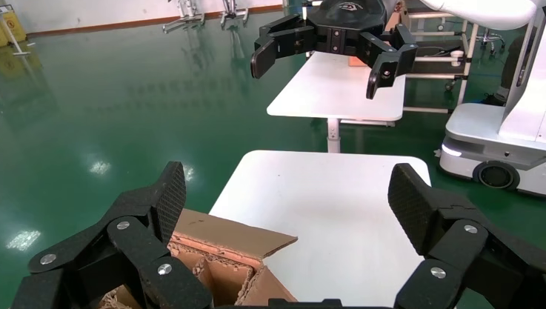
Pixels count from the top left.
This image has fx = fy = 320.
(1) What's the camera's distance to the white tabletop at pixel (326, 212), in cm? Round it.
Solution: 83 centimeters
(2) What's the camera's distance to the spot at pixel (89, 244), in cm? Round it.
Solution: 10 centimeters
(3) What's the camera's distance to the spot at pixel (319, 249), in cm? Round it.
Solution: 74 centimeters
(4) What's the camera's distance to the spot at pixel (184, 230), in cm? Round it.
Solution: 47 centimeters
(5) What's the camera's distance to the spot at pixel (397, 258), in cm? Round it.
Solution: 70 centimeters
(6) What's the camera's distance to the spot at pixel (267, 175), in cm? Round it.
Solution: 99 centimeters
